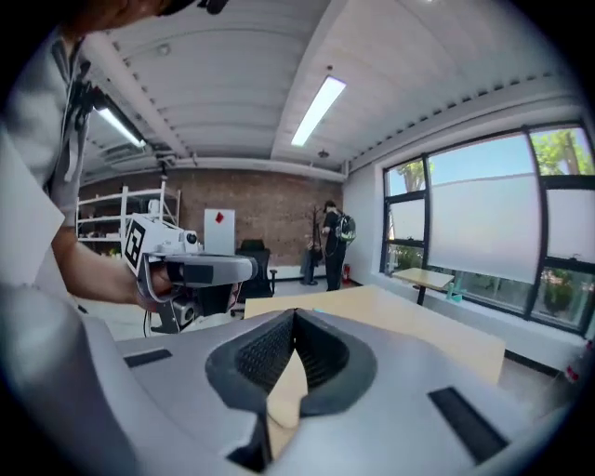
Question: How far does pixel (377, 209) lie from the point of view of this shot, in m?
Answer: 2.617 m

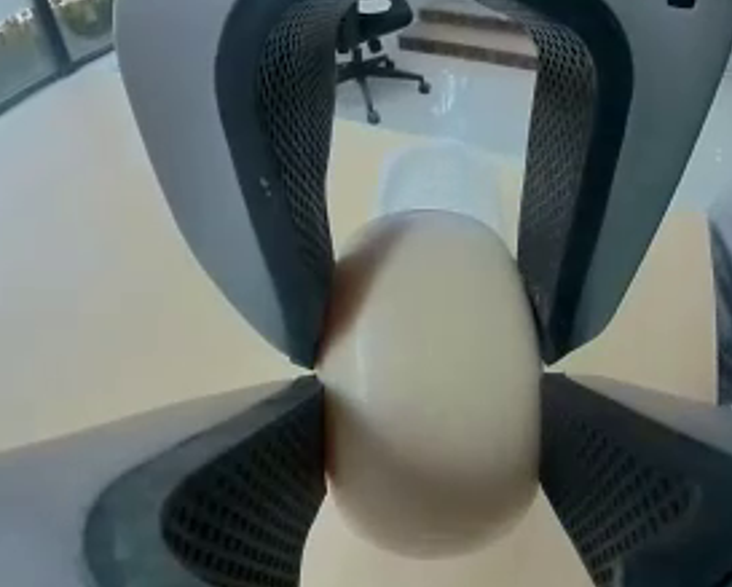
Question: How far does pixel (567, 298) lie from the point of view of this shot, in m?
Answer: 0.103 m

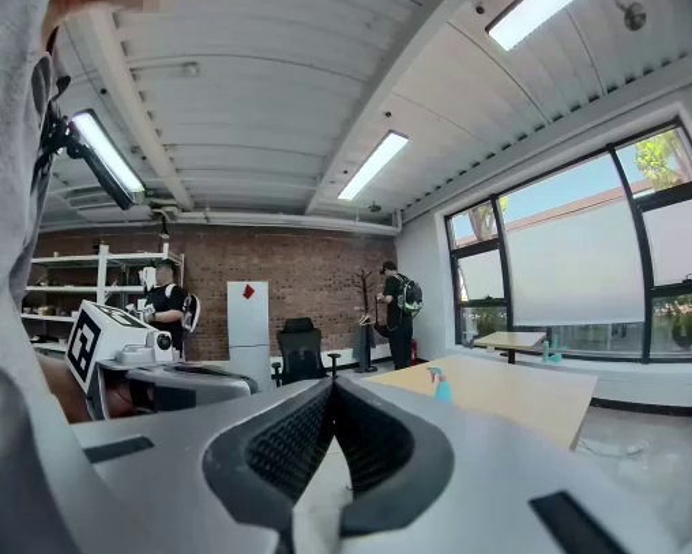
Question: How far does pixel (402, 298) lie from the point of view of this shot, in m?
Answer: 2.698 m

